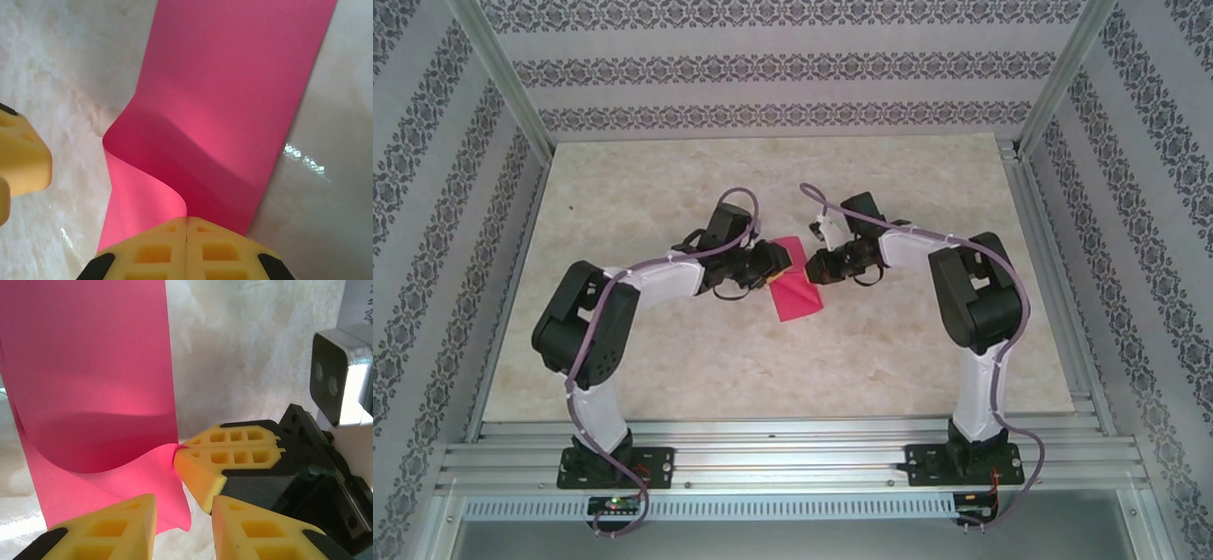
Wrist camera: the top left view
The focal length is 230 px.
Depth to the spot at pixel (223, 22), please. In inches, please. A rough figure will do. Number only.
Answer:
4
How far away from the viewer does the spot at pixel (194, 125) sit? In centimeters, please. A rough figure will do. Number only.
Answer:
12
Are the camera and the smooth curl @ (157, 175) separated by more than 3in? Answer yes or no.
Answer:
yes
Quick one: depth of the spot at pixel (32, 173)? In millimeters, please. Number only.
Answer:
84
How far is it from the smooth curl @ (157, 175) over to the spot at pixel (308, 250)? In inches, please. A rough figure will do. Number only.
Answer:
3
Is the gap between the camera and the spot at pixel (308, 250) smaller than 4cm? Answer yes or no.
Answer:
no
